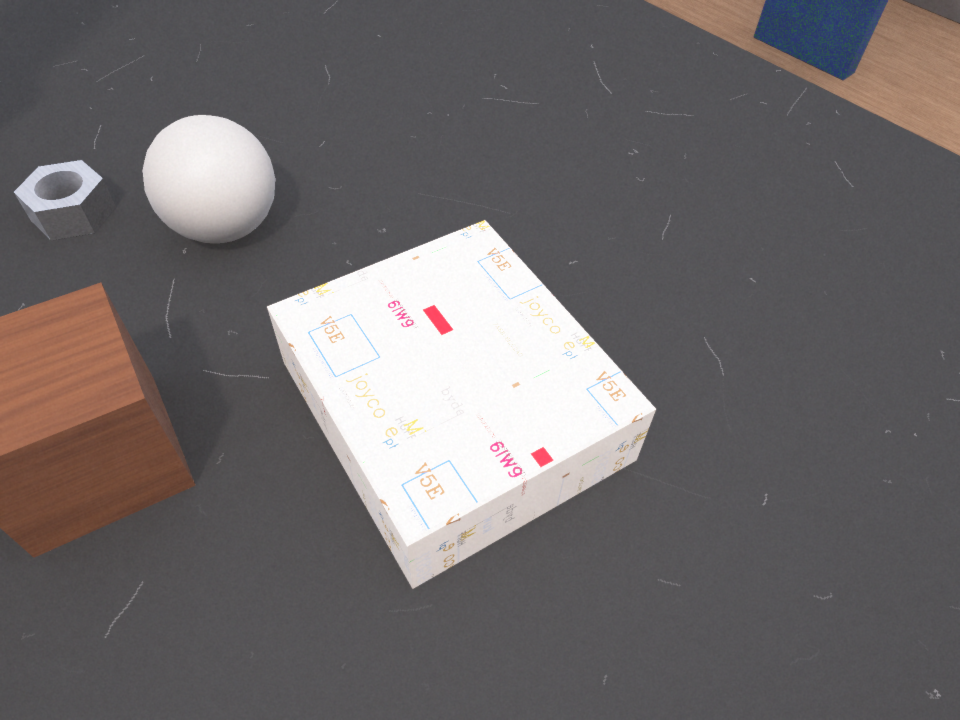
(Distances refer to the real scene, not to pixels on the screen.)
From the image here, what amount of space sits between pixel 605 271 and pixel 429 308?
3.13 inches

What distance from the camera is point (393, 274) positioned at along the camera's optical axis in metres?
0.22

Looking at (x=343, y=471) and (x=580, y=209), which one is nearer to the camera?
(x=343, y=471)

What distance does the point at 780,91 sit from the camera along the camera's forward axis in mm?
336

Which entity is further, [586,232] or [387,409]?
[586,232]

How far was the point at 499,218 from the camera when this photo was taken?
0.28 m

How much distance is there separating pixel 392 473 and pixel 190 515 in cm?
6.4

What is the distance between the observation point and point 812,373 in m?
0.24

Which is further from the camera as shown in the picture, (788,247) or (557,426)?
(788,247)

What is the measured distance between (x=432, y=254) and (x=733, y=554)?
0.398 feet

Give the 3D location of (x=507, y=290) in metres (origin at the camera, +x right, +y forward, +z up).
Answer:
(0.008, 0.217, 0.020)

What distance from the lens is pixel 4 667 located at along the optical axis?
0.18 meters

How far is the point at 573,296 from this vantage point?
0.834 feet

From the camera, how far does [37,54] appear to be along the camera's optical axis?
338 mm

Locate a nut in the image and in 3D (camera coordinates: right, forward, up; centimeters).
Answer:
(69,210), at (-14.3, 25.7, 5.2)

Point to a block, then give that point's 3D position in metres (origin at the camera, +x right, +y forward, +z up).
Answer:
[79,423], at (-0.091, 0.168, -0.014)

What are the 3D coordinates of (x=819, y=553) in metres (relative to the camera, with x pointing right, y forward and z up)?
(0.092, 0.199, -0.052)

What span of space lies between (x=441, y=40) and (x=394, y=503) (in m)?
0.26

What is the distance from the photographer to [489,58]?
0.35 meters
